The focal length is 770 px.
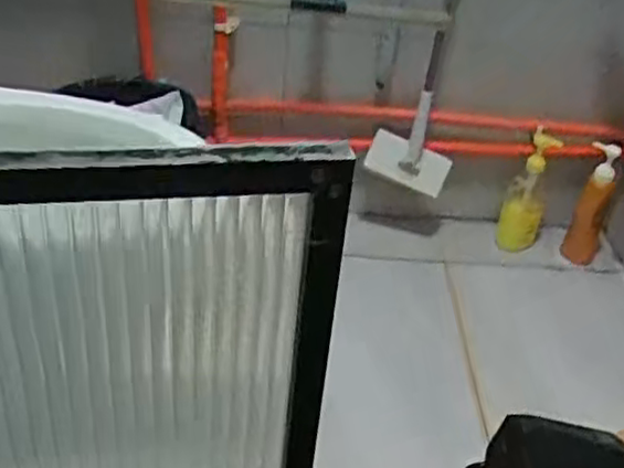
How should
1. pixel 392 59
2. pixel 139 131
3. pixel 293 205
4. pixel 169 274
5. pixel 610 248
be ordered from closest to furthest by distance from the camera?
pixel 293 205 < pixel 169 274 < pixel 139 131 < pixel 392 59 < pixel 610 248

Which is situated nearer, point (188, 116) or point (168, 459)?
point (168, 459)

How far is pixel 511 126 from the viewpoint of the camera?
1.580m

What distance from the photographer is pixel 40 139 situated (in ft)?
3.793

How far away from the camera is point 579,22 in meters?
1.505

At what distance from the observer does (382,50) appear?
1410mm

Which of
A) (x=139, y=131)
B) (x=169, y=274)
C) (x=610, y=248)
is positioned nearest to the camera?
(x=169, y=274)

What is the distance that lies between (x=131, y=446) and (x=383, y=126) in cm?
107.9

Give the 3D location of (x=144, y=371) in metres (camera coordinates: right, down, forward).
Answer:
(-0.113, 0.092, 0.518)

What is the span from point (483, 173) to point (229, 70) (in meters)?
0.568

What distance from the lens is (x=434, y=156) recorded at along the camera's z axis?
157.0 cm

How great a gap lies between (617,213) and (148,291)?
1.205m

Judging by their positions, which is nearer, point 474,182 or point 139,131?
point 139,131

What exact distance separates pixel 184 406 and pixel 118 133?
0.658 metres

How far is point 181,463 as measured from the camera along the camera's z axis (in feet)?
1.888

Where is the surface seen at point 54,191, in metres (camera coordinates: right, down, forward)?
(-0.116, -0.019, 0.347)

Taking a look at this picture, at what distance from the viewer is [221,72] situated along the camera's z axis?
1531 millimetres

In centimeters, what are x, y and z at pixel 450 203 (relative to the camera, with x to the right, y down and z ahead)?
(29.2, -6.4, 162.7)

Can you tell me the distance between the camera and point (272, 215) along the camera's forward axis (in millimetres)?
397

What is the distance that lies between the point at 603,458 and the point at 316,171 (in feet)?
0.619

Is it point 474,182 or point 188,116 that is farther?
point 474,182

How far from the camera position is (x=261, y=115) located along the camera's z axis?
144.4 cm

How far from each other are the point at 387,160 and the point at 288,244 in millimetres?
1161
